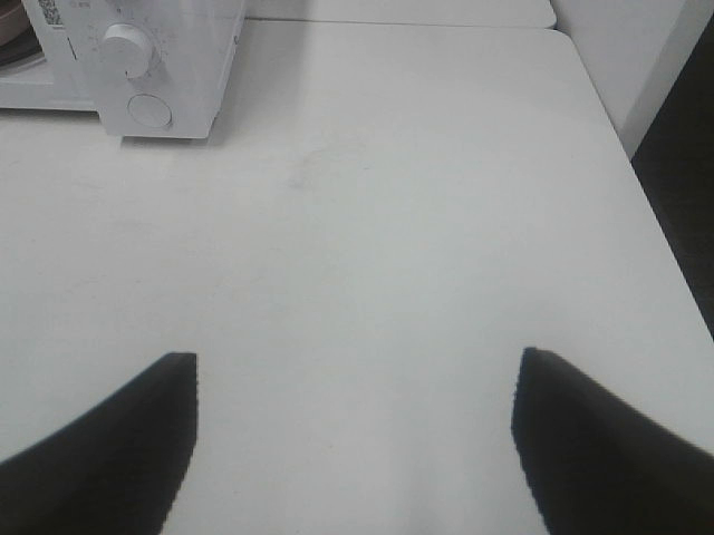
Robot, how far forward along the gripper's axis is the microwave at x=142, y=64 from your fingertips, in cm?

I'd say 35.8 cm.

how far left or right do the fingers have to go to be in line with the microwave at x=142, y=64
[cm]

Something like 15.9 cm to the left.

